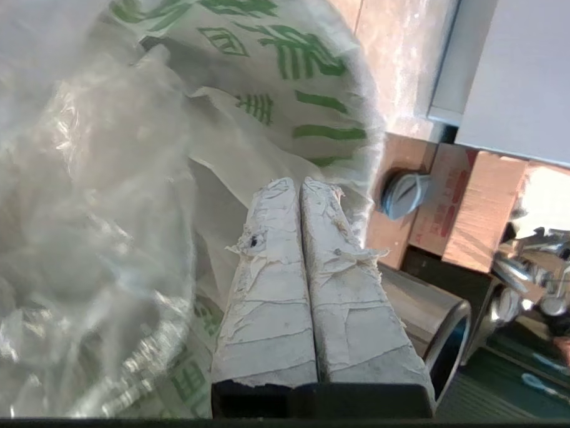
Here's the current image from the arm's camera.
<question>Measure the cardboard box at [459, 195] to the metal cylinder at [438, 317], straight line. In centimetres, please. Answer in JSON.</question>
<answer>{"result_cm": 66.0}</answer>
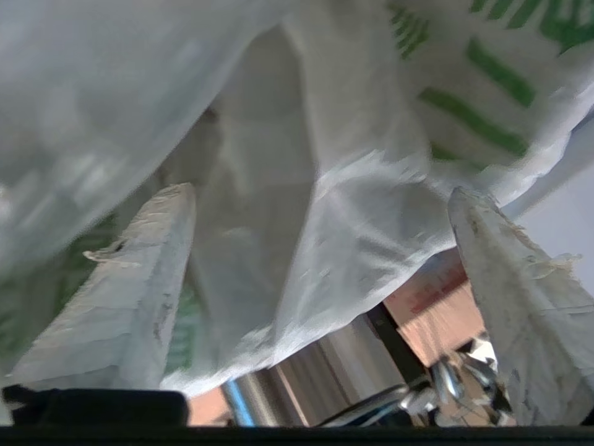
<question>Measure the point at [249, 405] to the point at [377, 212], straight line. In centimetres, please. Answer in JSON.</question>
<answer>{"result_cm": 39.5}</answer>
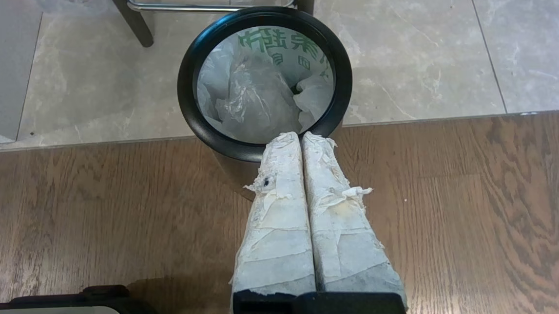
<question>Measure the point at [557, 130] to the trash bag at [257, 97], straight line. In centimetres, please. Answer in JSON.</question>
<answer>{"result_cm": 66.1}</answer>
